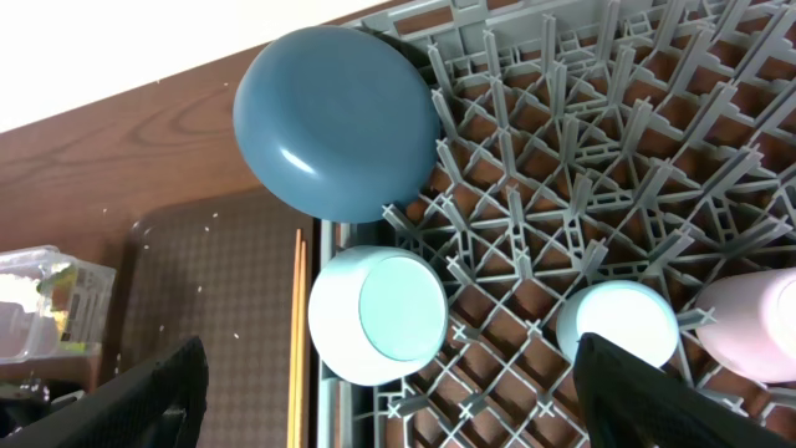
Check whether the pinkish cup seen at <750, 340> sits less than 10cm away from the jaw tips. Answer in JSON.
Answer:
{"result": false}
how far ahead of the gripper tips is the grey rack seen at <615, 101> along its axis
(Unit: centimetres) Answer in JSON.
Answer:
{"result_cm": 32.3}
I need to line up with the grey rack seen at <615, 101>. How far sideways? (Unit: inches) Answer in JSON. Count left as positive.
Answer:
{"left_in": -8.2}
